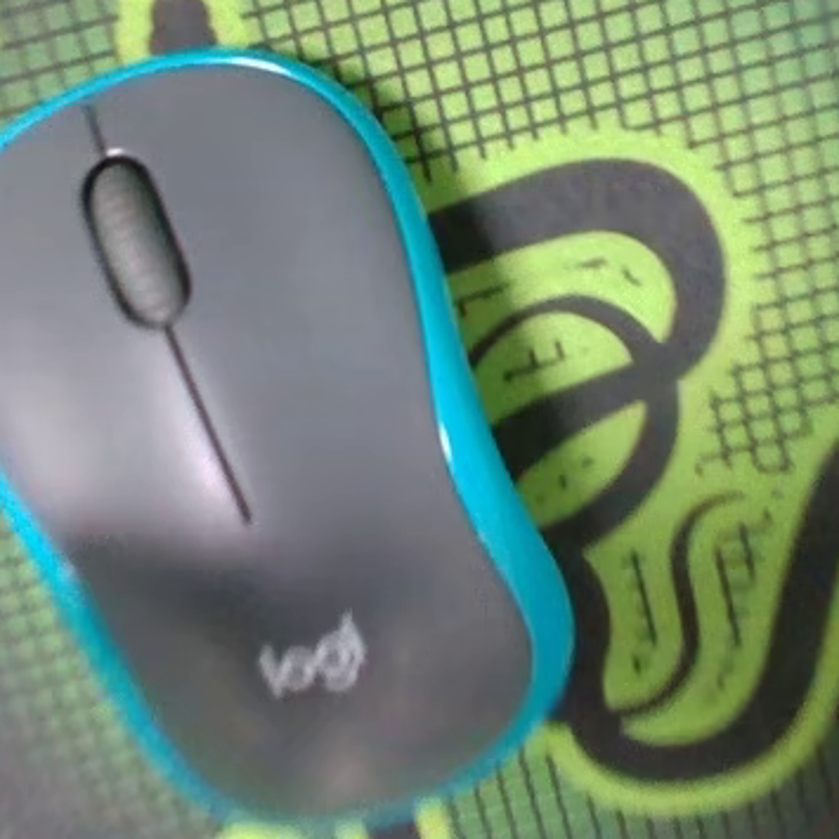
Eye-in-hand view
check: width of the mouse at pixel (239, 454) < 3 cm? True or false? false
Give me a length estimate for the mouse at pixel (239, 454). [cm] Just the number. 8.1
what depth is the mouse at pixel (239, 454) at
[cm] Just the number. 14.0
